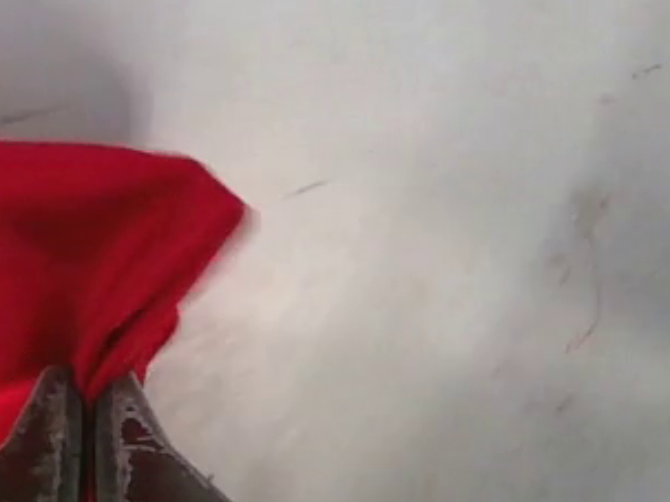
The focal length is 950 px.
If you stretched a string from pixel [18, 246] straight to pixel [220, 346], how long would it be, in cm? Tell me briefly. Straight-line distance, pixel [18, 246] to pixel [220, 346]: 5.5 cm.
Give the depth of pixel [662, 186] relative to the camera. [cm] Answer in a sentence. In this image, the depth of pixel [662, 186] is roughly 22.8 cm.
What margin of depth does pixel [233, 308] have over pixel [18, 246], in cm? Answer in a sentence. With pixel [18, 246] set to zero depth, pixel [233, 308] sits at 3.7 cm.
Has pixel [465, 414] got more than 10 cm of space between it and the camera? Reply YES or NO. YES
